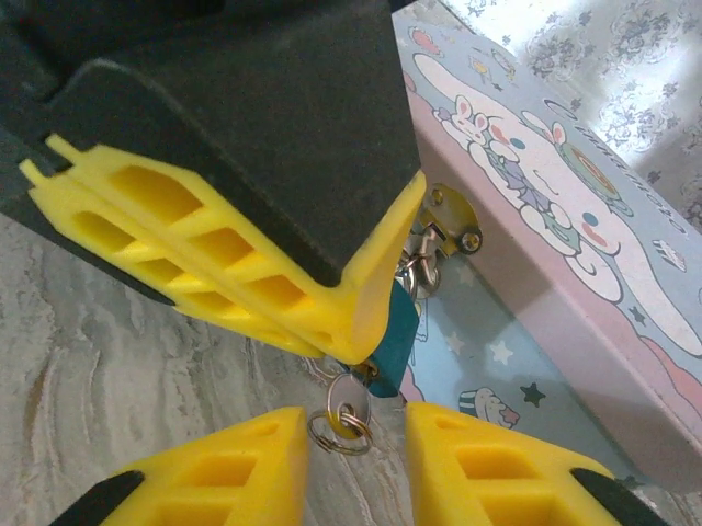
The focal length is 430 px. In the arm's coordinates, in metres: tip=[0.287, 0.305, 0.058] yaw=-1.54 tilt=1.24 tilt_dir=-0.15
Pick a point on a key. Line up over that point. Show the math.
Key: pixel (351, 391)
Spot straight below the gripper: (355, 426)
Gap right in the picture: about -0.002 m
Gap up in the picture: about 0.007 m
Picture right, in the arm's axes = (cos(yaw), sin(yaw)) = (cos(-1.54), sin(-1.54)) = (0.031, -1.000)
Picture up, in the arm's axes = (-sin(yaw), cos(yaw)) = (1.000, 0.031)
Move = gap right * picture right + gap up * picture up = -0.002 * (0.031, -1.000) + 0.007 * (1.000, 0.031) = (0.007, 0.002) m
New position = tip + move = (0.287, 0.305) + (0.007, 0.002) = (0.294, 0.307) m
Length of the move = sqrt(0.007^2 + 0.002^2) = 0.007 m
Lined up already (within 0.02 m)? 0.007 < 0.02, so yes
